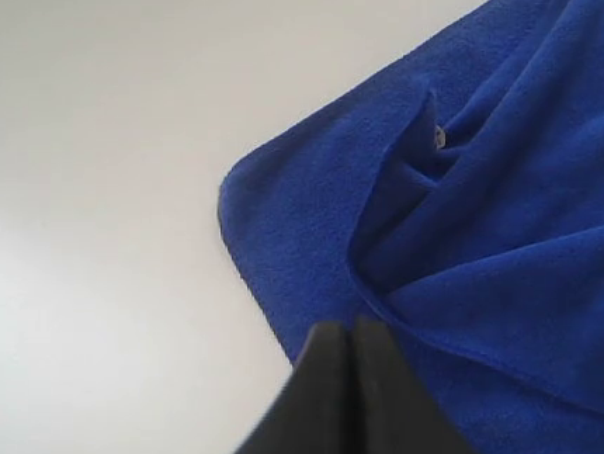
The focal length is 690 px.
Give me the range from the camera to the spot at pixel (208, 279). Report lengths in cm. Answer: 40.9 cm
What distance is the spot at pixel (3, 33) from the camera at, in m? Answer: 0.584 m
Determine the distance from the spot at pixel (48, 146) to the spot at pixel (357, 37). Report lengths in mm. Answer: 234 mm
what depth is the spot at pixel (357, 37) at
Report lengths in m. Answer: 0.446 m
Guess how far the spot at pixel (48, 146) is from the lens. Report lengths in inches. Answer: 19.8 in
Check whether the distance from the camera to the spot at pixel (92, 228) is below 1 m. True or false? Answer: true
